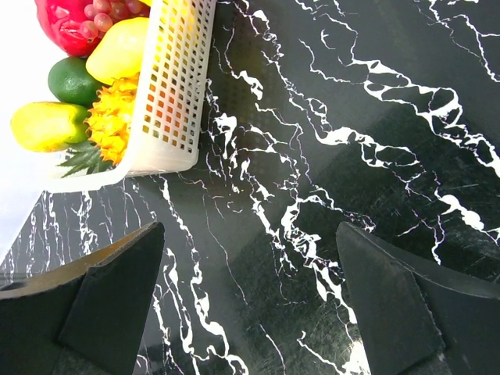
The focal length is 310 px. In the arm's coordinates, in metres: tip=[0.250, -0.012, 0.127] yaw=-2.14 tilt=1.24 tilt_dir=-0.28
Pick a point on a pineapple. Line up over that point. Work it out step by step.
Pineapple: pixel (106, 155)
Going straight down, the gripper lands at: (349, 245)
Gap right in the image ≈ -0.235 m
Gap up in the image ≈ 0.110 m
Image right, in the arm's axes = (cos(yaw), sin(yaw)) = (cos(-2.14), sin(-2.14)) = (-0.539, -0.842)
Image up, in the arm's axes = (-sin(yaw), cos(yaw)) = (0.842, -0.539)
Move = gap right × image right + gap up × image up = -0.235 × (-0.539, -0.842) + 0.110 × (0.842, -0.539) = (0.219, 0.139) m
Target = tip + move = (0.250, -0.012) + (0.219, 0.139) = (0.469, 0.127) m
Length of the move = √(0.219² + 0.139²) = 0.259 m
Already lined up (within 0.02 m)? 0.259 ≥ 0.02, so no
